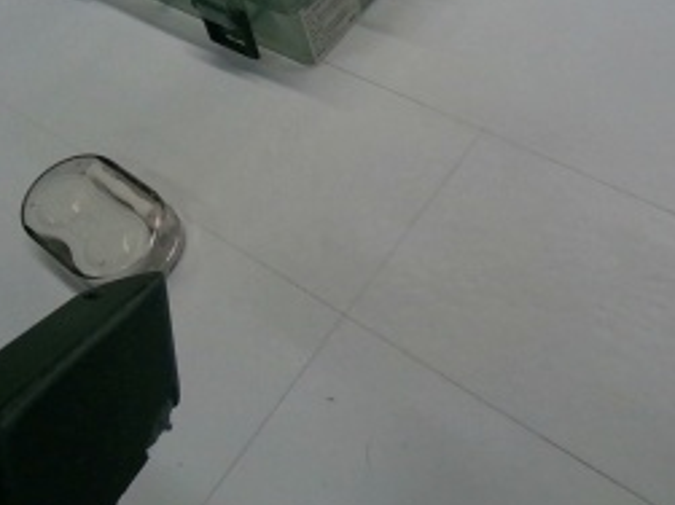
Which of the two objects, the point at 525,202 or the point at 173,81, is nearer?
the point at 525,202

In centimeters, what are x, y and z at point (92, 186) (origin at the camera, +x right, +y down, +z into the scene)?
(-9.1, -2.5, 23.3)

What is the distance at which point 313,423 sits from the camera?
0.189 meters

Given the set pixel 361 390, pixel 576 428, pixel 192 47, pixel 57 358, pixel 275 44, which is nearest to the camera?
pixel 57 358

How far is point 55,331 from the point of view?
75 mm

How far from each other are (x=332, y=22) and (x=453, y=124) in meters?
0.071

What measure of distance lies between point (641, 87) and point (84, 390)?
229 mm

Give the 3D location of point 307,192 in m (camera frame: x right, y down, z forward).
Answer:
(-0.011, -0.024, 0.232)

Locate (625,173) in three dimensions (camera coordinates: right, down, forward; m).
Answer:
(0.107, -0.030, 0.206)

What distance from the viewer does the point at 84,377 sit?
70 mm

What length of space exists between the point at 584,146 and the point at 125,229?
17.4 centimetres

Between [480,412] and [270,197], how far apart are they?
115mm

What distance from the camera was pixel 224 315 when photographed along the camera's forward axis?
0.214 meters

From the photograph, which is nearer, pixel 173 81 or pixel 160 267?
pixel 160 267

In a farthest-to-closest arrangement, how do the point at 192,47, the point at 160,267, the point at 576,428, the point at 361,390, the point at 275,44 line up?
the point at 192,47 → the point at 275,44 → the point at 160,267 → the point at 361,390 → the point at 576,428

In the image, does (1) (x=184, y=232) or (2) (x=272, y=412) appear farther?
(1) (x=184, y=232)

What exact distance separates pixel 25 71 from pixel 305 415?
227 mm

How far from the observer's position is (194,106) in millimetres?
268

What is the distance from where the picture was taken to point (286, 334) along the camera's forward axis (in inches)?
8.09

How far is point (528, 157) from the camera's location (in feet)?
0.717

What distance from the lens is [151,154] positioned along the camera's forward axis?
25.9 cm

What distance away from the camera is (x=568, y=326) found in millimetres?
185

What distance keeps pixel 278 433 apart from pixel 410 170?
0.108m
